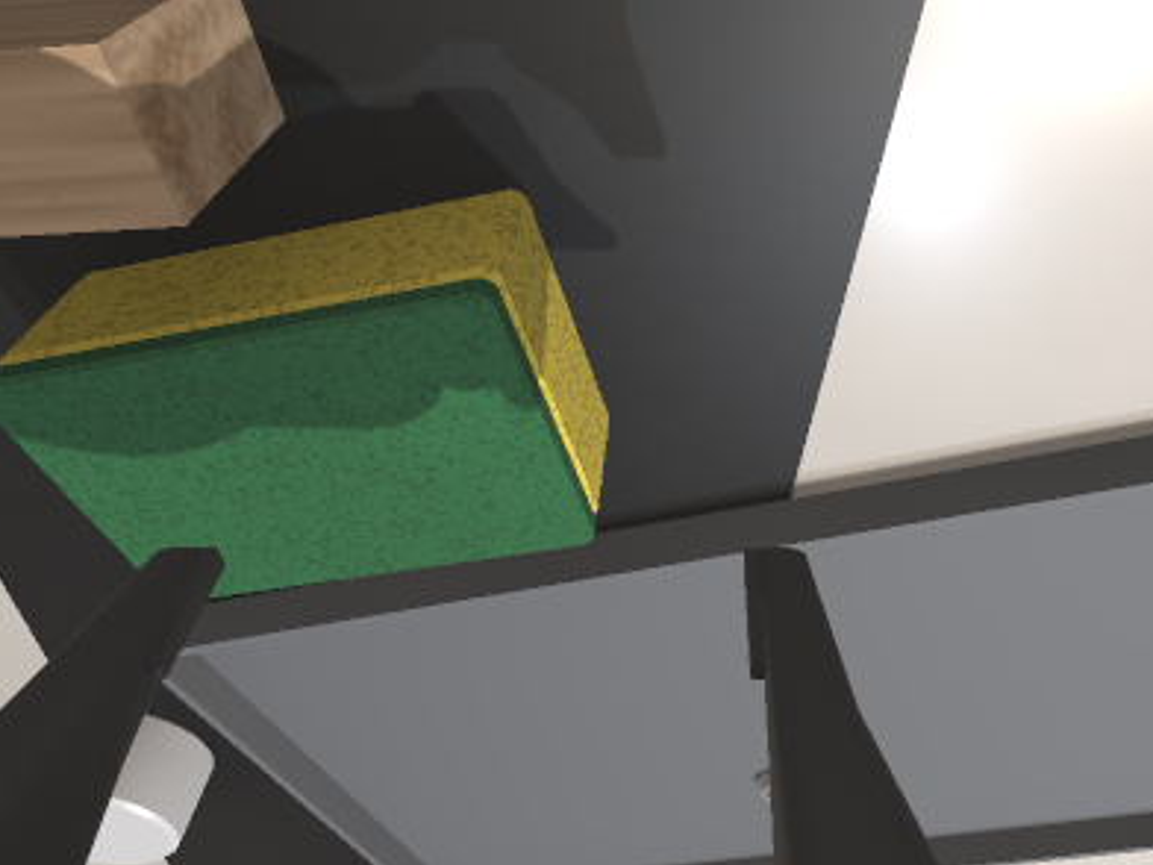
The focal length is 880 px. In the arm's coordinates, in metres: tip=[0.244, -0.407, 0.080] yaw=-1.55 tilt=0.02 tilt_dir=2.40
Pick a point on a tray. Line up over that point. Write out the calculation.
Tray: pixel (660, 722)
Going straight down, the gripper lands at: (519, 416)
Gap right in the picture ≈ 0.020 m
Gap up in the picture ≈ -0.154 m
Picture right, in the arm's axes = (cos(yaw), sin(yaw)) = (cos(-1.55), sin(-1.55)) = (0.021, -1.000)
Picture up, in the arm's axes = (-sin(yaw), cos(yaw)) = (1.000, 0.021)
Move = gap right × picture right + gap up × picture up = 0.020 × (0.021, -1.000) + (-0.154) × (1.000, 0.021) = (-0.154, -0.023) m
Target = tip + move = (0.244, -0.407) + (-0.154, -0.023) = (0.090, -0.430) m
Distance to move = √((-0.154)² + (-0.023)²) = 0.156 m
Lined up before the move (within 0.02 m)? 0.156 ≥ 0.02, so no
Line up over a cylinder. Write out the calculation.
Cylinder: pixel (154, 795)
Going straight down, the gripper lands at: (519, 416)
Gap right in the picture ≈ -0.130 m
Gap up in the picture ≈ -0.165 m
Picture right, in the arm's axes = (cos(yaw), sin(yaw)) = (cos(-1.55), sin(-1.55)) = (0.021, -1.000)
Picture up, in the arm's axes = (-sin(yaw), cos(yaw)) = (1.000, 0.021)
Move = gap right × picture right + gap up × picture up = -0.130 × (0.021, -1.000) + (-0.165) × (1.000, 0.021) = (-0.168, 0.127) m
Target = tip + move = (0.244, -0.407) + (-0.168, 0.127) = (0.076, -0.280) m
Distance to move = √((-0.168)² + 0.127²) = 0.211 m
Lined up before the move (within 0.02 m)? 0.211 ≥ 0.02, so no
